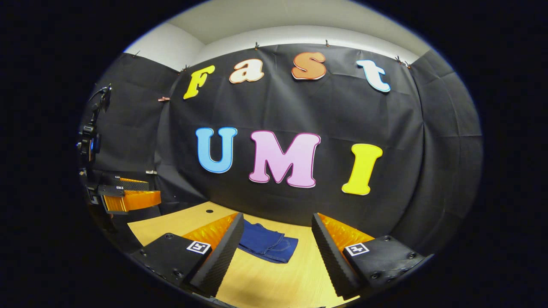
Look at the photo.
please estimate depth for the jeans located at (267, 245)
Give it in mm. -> Close to 517 mm.
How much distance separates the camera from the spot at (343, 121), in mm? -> 621 mm, roughly.
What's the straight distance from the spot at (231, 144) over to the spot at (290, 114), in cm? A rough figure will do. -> My estimate is 39 cm.
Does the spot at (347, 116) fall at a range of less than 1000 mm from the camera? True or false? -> true
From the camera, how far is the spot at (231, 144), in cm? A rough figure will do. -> Depth: 77 cm.
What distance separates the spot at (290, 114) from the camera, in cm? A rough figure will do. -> 69 cm.
